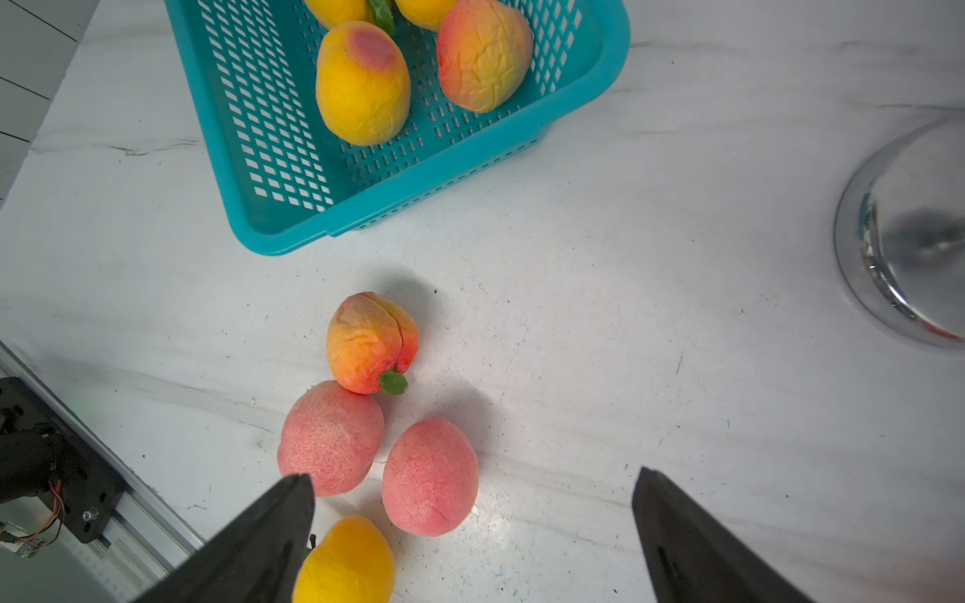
Input: Scanning this photo from top to bottom, which of the bright yellow peach at x=484, y=46 or the pink-orange peach at x=430, y=478 do you reach last?
[A] the pink-orange peach
[B] the bright yellow peach
Output: A
Input: With y measured upward from the image's bottom edge, which of the bright yellow peach at x=484, y=46 or the pink-orange peach at x=430, y=478 comes first when sorting by y descending?
[A] the pink-orange peach
[B] the bright yellow peach
Output: B
